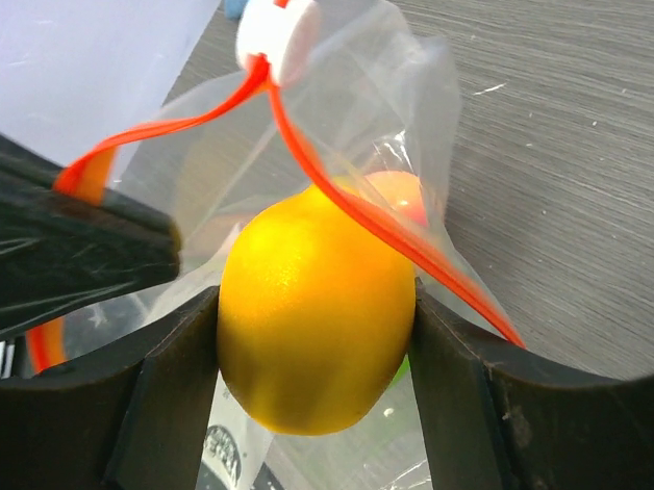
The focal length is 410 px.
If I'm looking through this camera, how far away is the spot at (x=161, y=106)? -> 59.0 cm.
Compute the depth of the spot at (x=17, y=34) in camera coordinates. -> 48.6 cm.
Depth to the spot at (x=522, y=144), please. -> 30.9 cm.
